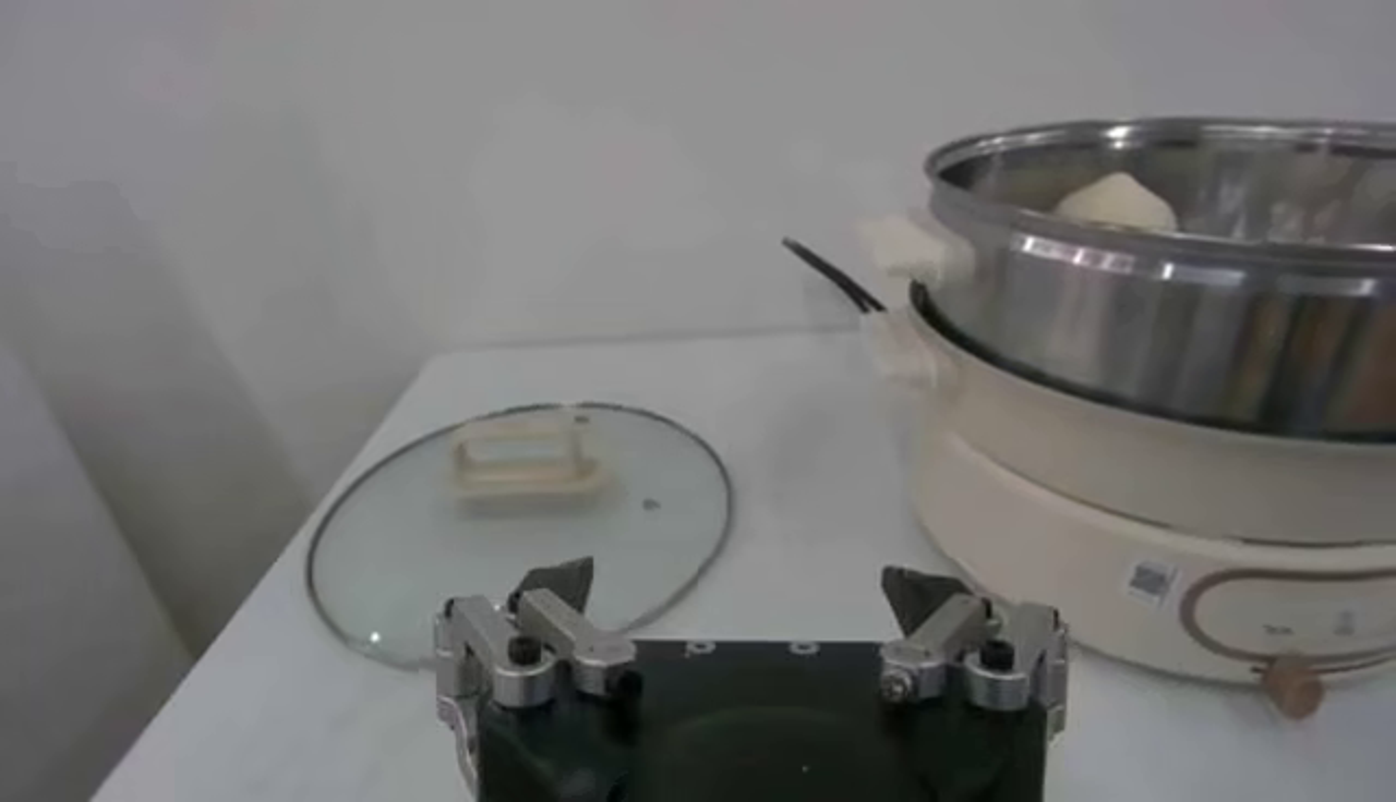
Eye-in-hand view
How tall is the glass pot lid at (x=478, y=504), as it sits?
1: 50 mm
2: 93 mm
1
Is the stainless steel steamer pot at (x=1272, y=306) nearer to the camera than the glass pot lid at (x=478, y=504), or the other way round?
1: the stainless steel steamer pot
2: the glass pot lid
1
